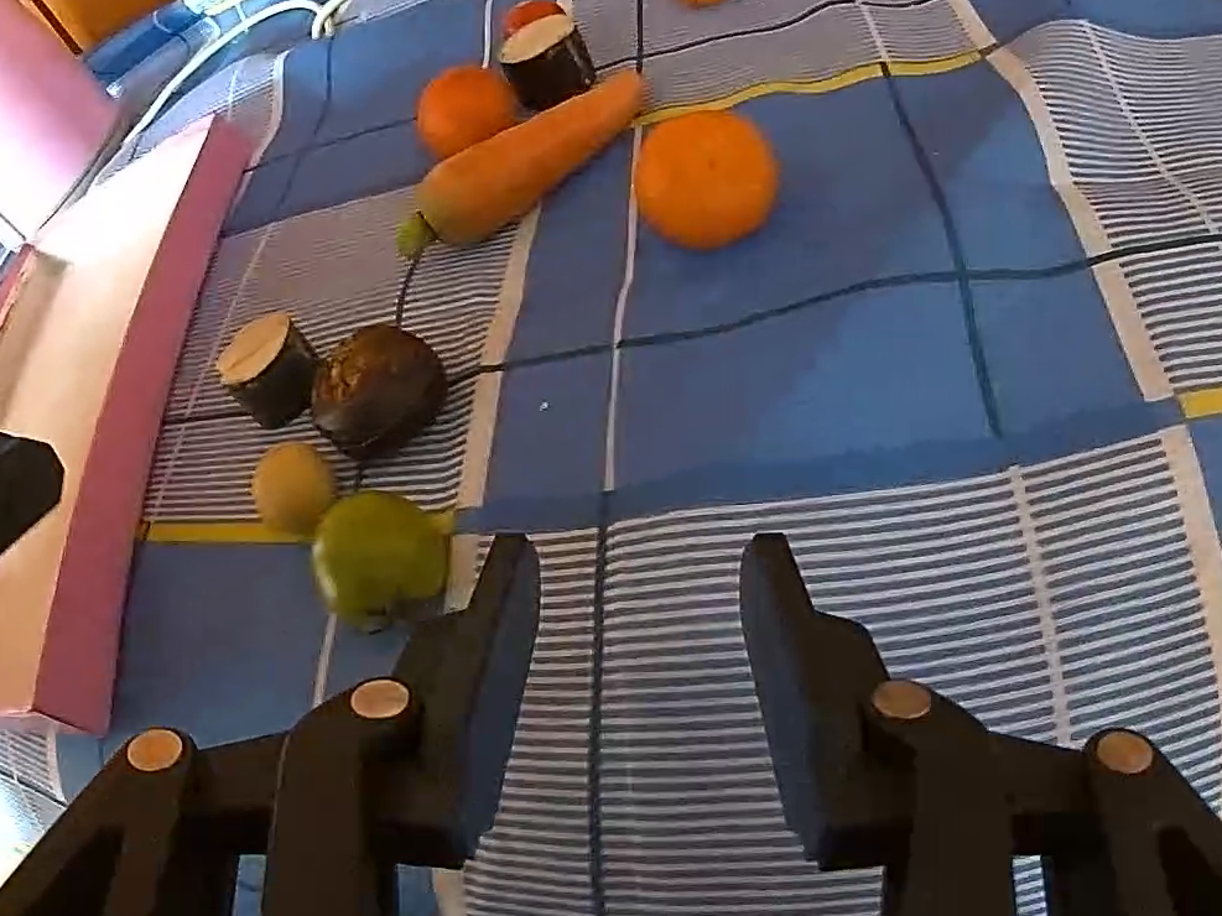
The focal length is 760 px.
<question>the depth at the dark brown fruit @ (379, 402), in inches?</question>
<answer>7.7 inches</answer>
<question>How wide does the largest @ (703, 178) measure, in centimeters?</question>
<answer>4.1 centimeters</answer>
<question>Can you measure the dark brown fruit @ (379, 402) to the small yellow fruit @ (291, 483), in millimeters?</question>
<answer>34 millimeters</answer>
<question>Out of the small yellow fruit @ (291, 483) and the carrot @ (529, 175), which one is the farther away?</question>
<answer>The carrot</answer>
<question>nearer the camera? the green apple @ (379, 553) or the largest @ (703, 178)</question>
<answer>The green apple</answer>
